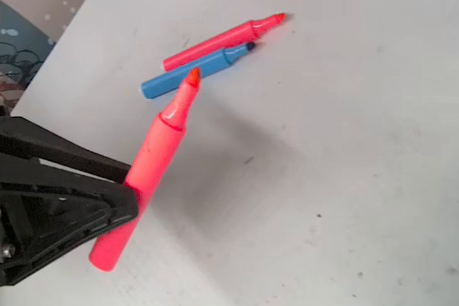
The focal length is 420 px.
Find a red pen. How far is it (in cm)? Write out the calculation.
Location: (255, 28)
Edges: (165, 69), (285, 16)
Size in the image = sqrt((285 - 165)^2 + (69 - 16)^2) = 131 px
Physical size ≈ 11.4 cm
Distance from the camera = focal length * physical size / size in the image = 420 * 11.4 / 131 = 36.5 cm
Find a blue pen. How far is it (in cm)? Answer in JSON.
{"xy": [222, 60], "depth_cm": 34.4}
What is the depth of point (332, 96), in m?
0.274
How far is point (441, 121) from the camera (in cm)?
22.4
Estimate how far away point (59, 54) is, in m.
0.598
